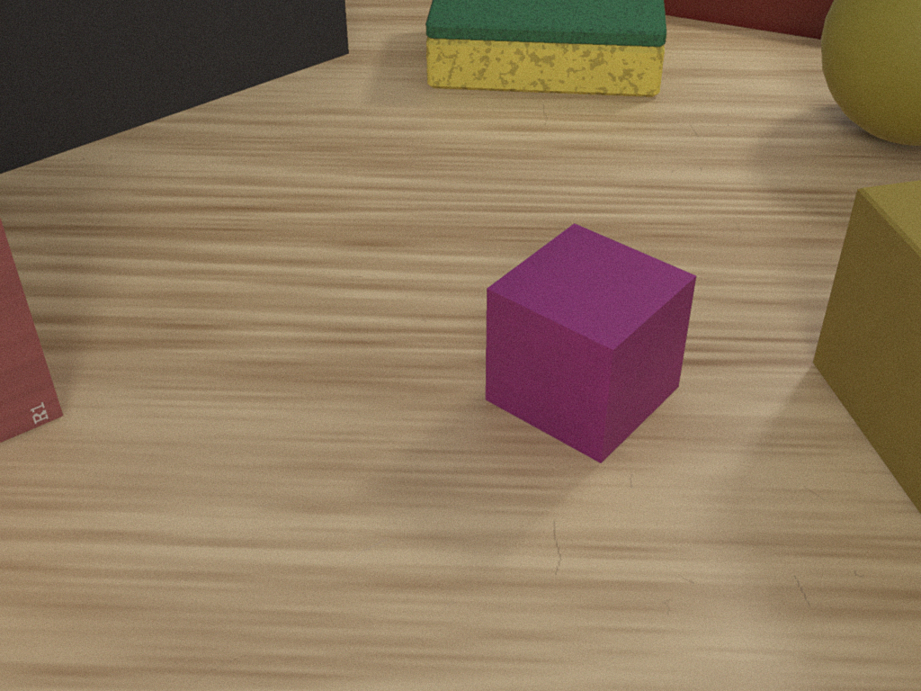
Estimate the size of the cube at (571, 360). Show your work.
Actual span: about 5.0 cm
Endpoints: (542, 431), (622, 244)
Apparent span = sqrt((622 - 542)^2 + (431 - 244)^2) = 203 px
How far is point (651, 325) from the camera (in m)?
0.257
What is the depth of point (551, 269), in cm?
26.9
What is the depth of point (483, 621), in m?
0.234
